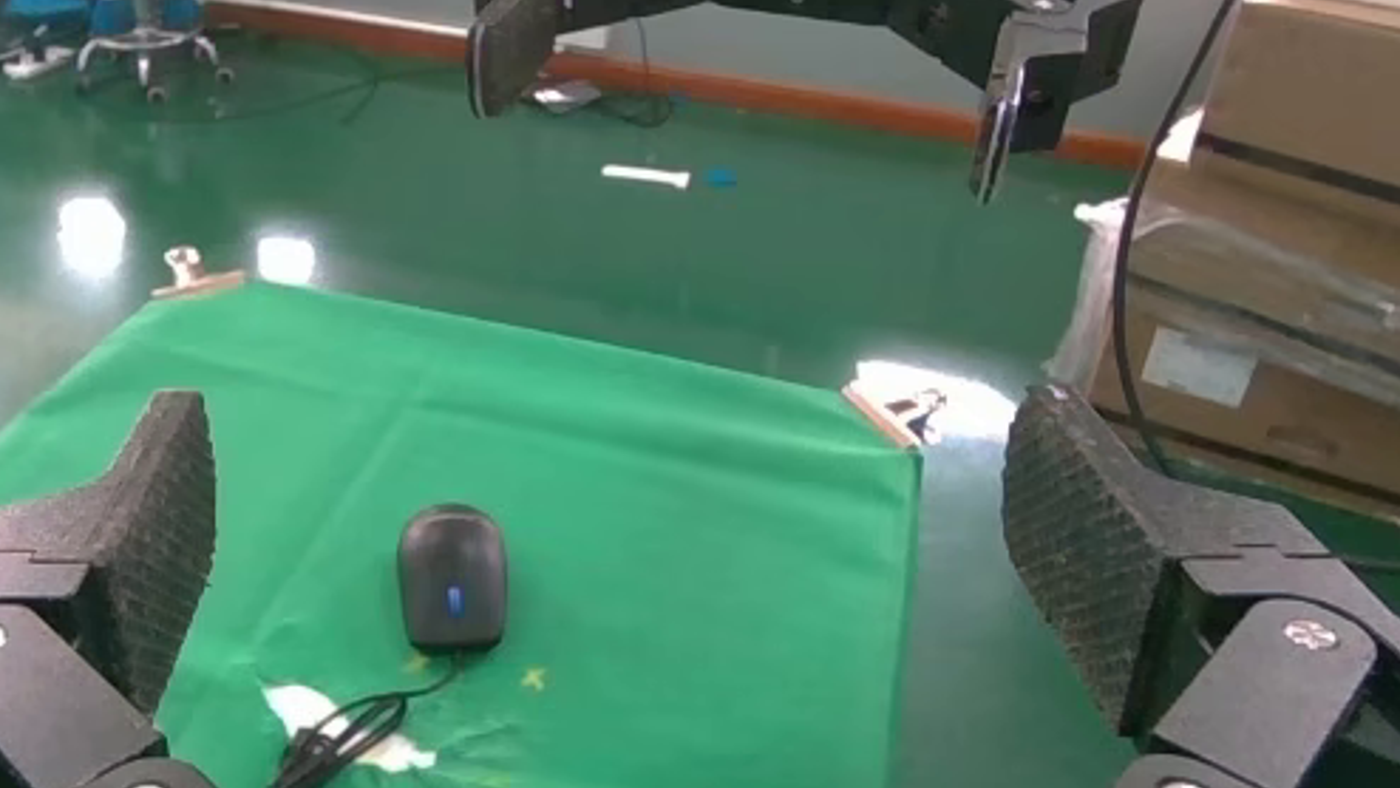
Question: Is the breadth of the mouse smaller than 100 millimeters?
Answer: Yes.

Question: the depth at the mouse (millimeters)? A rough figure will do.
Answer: 671 millimeters.

